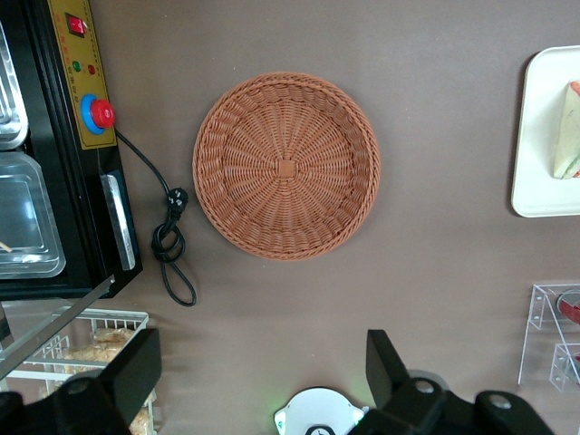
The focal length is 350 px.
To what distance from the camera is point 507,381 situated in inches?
27.68

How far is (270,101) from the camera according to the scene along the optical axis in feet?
1.816

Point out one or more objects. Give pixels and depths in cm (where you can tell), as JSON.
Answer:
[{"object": "basket", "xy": [285, 165], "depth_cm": 58.0}, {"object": "sandwich", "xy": [566, 136]}]

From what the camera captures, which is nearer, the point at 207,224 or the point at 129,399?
the point at 129,399

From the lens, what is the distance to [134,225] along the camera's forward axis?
0.641 m

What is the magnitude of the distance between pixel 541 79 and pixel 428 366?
54.7cm

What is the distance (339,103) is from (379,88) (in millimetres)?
91

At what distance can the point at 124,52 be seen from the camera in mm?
559

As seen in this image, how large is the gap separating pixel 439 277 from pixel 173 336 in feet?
1.738

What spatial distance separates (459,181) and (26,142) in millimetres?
671

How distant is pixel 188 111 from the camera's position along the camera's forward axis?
580 mm

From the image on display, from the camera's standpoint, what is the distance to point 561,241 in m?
0.617

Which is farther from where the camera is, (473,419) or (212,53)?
(212,53)

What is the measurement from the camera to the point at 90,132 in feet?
1.682

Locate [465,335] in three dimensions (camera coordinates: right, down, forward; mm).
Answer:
(335, 220, 678)

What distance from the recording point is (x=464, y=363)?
0.696 m

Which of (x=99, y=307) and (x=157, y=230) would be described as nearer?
(x=157, y=230)

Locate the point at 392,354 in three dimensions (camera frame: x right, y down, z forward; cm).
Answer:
(3.6, 4.7, 12.4)
